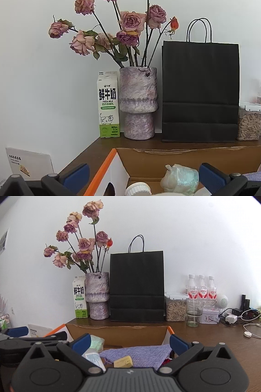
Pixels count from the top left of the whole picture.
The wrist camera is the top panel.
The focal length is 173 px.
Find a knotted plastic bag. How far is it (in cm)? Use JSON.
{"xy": [180, 178], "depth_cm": 25.6}
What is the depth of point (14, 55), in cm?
71.1
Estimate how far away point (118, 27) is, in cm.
61.7
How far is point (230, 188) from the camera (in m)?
0.077
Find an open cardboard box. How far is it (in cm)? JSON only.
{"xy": [191, 160], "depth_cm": 32.6}
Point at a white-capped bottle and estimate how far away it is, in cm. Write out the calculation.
Pixel: (137, 190)
Opposite edges: (125, 192), (150, 188)
Size in pixels = √((150 - 125)² + (192 - 188)²) = 25 px
True size ≈ 3.9 cm
Depth = focal length · true size / size in pixels = 173 · 3.9 / 25 = 27.0 cm
